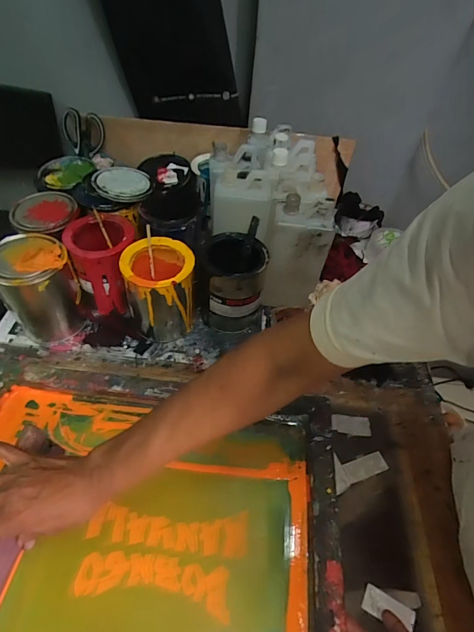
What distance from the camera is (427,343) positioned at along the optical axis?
27.4 cm

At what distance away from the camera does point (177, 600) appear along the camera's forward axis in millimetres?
395

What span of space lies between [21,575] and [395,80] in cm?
94.5

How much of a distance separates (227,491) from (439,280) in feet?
1.23

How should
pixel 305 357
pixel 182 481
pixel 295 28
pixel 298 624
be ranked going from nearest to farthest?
pixel 305 357
pixel 298 624
pixel 182 481
pixel 295 28

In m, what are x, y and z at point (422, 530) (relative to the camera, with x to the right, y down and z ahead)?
(0.240, 0.277, 0.462)

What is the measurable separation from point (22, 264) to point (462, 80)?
2.901 feet

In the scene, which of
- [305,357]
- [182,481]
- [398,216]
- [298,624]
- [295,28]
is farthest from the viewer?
[398,216]

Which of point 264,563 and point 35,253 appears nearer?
point 264,563

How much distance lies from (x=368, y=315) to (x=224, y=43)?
0.47 meters

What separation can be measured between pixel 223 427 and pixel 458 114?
854 millimetres

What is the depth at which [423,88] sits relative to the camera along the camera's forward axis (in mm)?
710

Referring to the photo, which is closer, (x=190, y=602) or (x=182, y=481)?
(x=190, y=602)

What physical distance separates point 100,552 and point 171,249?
42.2 centimetres

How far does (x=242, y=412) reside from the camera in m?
0.36

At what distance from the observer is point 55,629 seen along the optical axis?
1.243ft

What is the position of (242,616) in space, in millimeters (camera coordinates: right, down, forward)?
(6, 327, 390)

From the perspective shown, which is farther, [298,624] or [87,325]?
[87,325]

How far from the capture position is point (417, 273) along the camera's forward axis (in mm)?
254

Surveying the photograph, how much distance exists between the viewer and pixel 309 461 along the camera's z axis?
49.3 cm

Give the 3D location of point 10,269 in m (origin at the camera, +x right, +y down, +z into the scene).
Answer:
(-0.317, -0.066, 0.502)

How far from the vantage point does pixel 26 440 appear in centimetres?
41.1

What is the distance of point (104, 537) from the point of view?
433 millimetres
